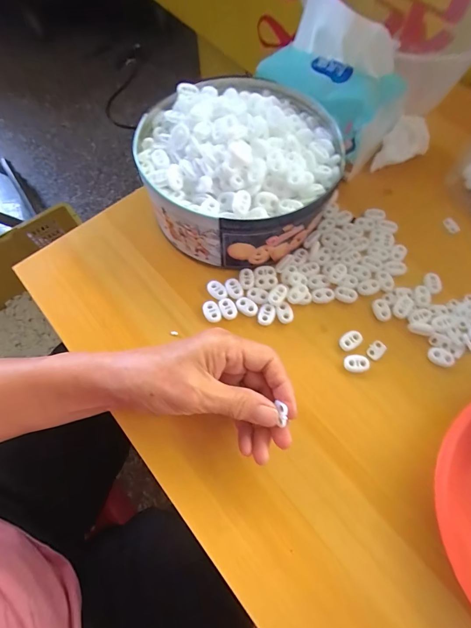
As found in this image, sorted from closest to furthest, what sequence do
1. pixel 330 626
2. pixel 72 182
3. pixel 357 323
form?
pixel 330 626, pixel 357 323, pixel 72 182

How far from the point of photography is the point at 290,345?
302mm

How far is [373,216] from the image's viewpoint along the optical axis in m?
0.349

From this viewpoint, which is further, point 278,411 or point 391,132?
point 391,132

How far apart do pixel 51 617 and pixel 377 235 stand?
484 millimetres

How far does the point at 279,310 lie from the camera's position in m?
0.309

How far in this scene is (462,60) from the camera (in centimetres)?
34.3

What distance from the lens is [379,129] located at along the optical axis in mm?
344

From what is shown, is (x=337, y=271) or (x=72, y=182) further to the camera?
(x=72, y=182)

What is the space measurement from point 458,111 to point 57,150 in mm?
1144

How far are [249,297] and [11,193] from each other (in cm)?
123.5

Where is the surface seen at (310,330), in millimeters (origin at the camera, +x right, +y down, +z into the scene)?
(72, 16, 306)

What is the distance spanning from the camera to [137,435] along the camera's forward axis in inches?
10.75

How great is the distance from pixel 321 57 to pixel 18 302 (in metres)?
0.843

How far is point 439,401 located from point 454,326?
73mm

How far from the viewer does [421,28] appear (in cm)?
46.3

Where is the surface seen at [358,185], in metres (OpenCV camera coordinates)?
(0.143, -0.149, 0.371)

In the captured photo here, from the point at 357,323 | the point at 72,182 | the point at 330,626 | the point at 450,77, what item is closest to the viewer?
the point at 330,626

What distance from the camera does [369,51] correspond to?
11.96 inches

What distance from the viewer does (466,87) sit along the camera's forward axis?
1.508 feet

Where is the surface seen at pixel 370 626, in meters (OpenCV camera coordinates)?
(0.096, 0.222, 0.227)

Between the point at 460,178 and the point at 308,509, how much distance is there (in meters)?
0.383

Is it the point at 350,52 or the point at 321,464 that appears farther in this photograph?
the point at 350,52
